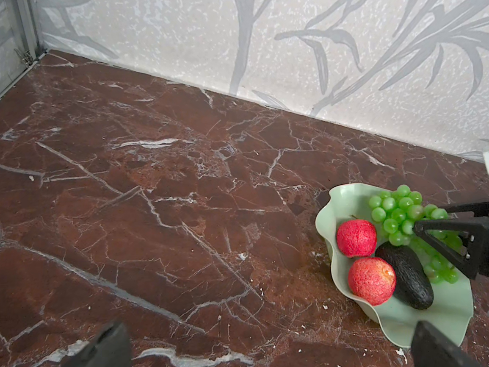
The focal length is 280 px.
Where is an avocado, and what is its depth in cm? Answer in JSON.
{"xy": [413, 287], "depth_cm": 37.4}
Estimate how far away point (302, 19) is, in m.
0.568
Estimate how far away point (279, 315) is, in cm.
34.4
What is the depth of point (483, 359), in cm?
39.5
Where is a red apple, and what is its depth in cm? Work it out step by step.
Pixel: (371, 276)
Endpoints: (361, 297), (384, 260)
Size in pixels = √((384 − 361)² + (297 − 260)²) = 44 px
True size ≈ 5.4 cm
Distance from the camera = focal length × true size / size in pixels = 280 × 5.4 / 44 = 34.4 cm
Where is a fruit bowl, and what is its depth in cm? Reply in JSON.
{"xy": [450, 312], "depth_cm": 37.7}
